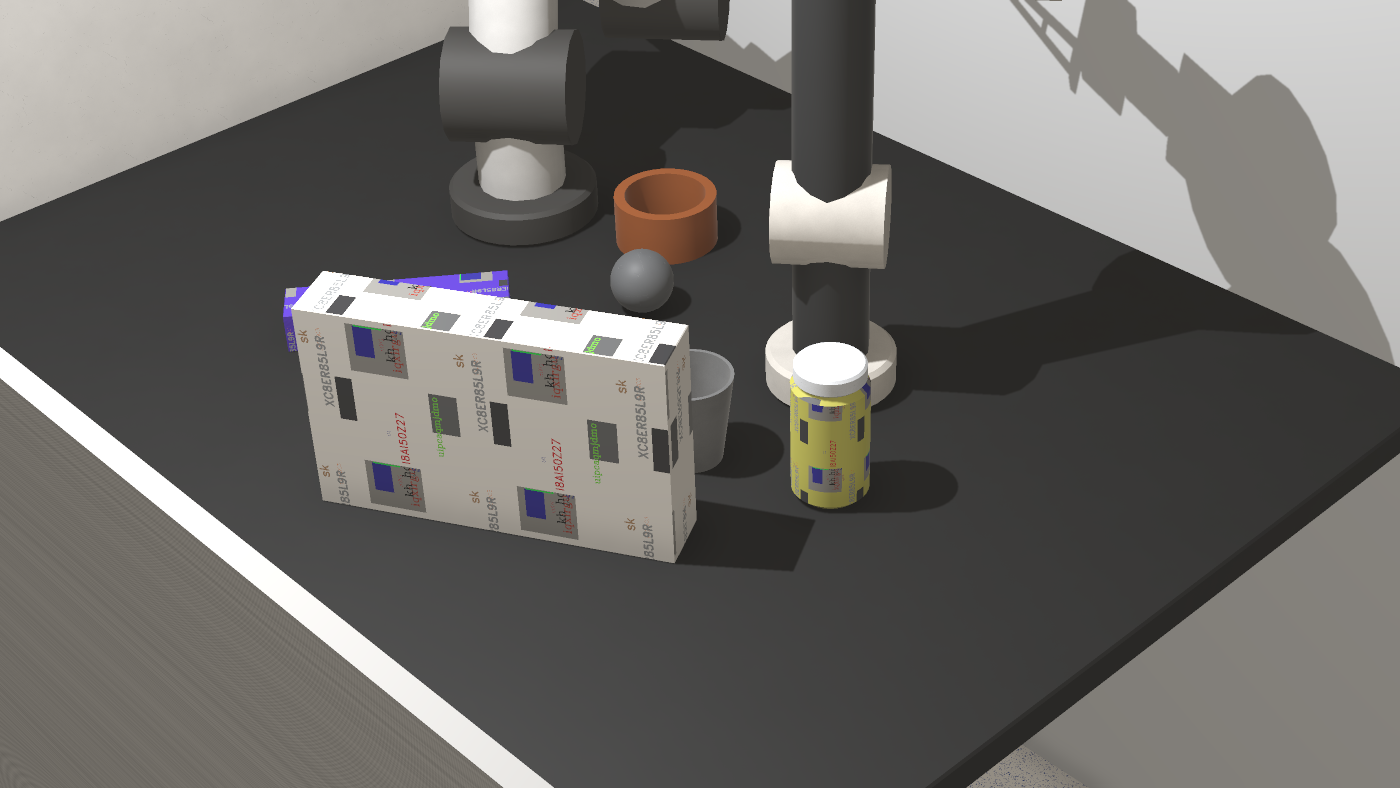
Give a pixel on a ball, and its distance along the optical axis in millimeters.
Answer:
(642, 280), 1924 millimeters

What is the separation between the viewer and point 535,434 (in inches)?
64.61

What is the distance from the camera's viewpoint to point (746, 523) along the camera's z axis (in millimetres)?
1710

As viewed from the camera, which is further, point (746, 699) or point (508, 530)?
point (508, 530)

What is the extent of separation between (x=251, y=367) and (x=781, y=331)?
46.4 centimetres

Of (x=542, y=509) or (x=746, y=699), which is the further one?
(x=542, y=509)

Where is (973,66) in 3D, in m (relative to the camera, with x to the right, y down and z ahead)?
(0.275, -0.329, 2.199)

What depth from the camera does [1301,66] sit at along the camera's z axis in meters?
1.90

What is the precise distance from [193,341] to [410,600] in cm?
43.0

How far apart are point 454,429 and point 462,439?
1.0cm

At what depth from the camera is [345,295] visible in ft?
5.43

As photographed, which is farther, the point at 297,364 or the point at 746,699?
the point at 297,364

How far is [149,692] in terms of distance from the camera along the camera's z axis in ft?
5.32

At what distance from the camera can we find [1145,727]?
243.4 cm

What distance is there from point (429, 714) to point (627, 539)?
0.42 m

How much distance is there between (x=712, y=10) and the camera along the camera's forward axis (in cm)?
212.2

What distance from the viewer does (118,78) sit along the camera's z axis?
7.080 ft

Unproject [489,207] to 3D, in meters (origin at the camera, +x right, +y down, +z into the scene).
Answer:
(-0.197, -0.175, 2.054)
